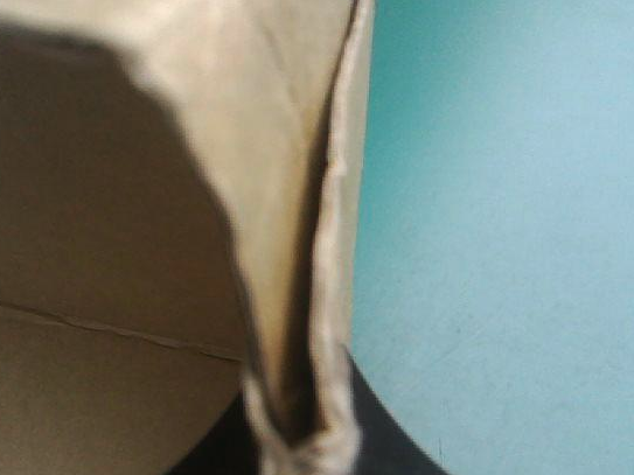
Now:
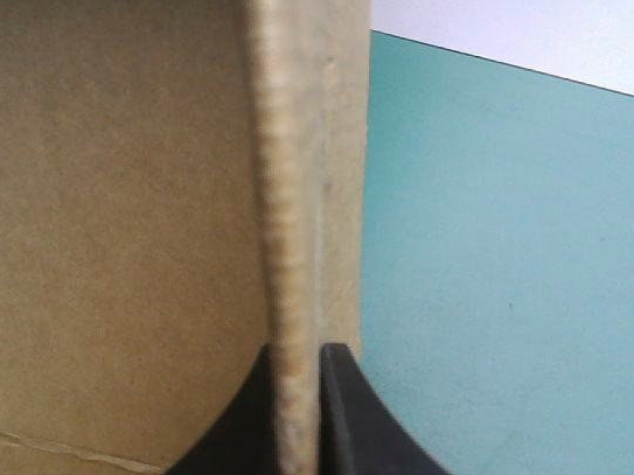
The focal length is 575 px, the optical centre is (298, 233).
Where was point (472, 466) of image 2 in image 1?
[600, 466]
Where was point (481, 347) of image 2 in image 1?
[609, 295]
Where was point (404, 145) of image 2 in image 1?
[493, 38]
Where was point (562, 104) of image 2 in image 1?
out of view
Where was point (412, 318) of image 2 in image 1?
[503, 247]
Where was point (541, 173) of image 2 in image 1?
out of view
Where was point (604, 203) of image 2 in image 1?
out of view
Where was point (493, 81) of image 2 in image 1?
out of view
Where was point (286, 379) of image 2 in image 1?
moved
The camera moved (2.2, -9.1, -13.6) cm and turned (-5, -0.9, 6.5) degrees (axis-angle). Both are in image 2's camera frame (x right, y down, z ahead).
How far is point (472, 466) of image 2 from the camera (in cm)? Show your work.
Same point in image 1: (600, 466)
Lens distortion: small
Corrected for the turn = (600, 466) rotated by (5, 0.9, -6.5) degrees = (624, 376)
Disparity in x = 624 - 472 = 152 px
Pixels from centre = 624 - 298 = 326 px
Depth = (focal length · move right - pixels from centre · move ahead) / disparity = (575 · 2.2 - 326 · (-13.6)) / 152 = (1265 - (-4433.6)) / 152 = 5698.6 / 152 = 37.5 cm
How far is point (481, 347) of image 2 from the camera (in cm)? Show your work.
Same point in image 1: (609, 295)
Lens distortion: small
Corrected for the turn = (609, 295) rotated by (5, 0.9, -6.5) degrees = (622, 209)
Disparity in x = 622 - 481 = 141 px
Pixels from centre = 622 - 298 = 324 px
Depth = (focal length · move right - pixels from centre · move ahead) / disparity = (575 · 2.2 - 324 · (-13.6)) / 141 = (1265 - (-4406.4)) / 141 = 5671.4 / 141 = 40.2 cm
